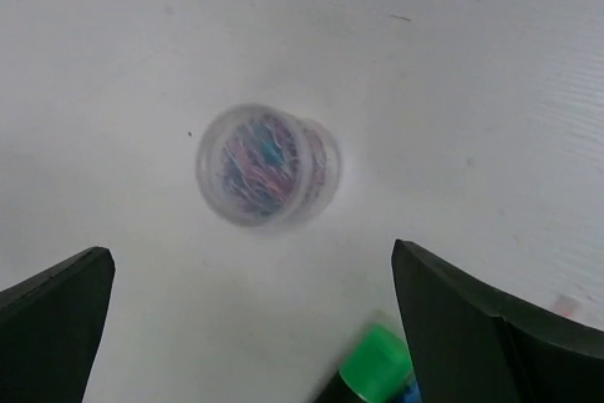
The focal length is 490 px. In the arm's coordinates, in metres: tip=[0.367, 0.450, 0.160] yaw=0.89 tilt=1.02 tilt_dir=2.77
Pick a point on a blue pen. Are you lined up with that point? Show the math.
Blue pen: pixel (406, 402)
Spot straight below the gripper: (365, 241)
Gap right in the picture: about 0.020 m
Gap up in the picture: about -0.080 m
Picture right, in the arm's axes = (cos(yaw), sin(yaw)) = (cos(0.89), sin(0.89)) = (0.629, 0.777)
Picture up, in the arm's axes = (-sin(yaw), cos(yaw)) = (-0.777, 0.629)
Move = gap right * picture right + gap up * picture up = 0.020 * (0.629, 0.777) + (-0.080) * (-0.777, 0.629) = (0.075, -0.035) m
Goal = tip + move = (0.367, 0.450) + (0.075, -0.035) = (0.442, 0.415) m
Distance to move = sqrt(0.075^2 + (-0.035)^2) = 0.083 m
Lined up (within 0.02 m)? 0.083 >= 0.02, so no
